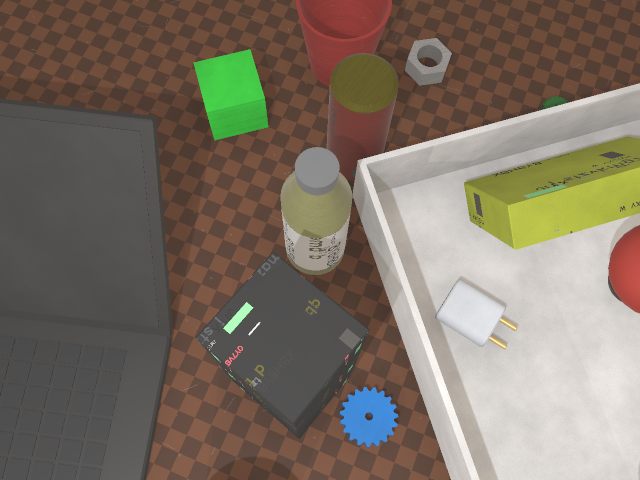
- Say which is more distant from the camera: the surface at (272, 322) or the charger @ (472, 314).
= charger @ (472, 314)
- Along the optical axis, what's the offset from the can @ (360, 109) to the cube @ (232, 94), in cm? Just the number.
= 9.2
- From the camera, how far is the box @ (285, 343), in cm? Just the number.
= 37.8
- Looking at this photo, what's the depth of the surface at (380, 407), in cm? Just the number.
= 55.3
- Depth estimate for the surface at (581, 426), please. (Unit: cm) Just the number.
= 55.8
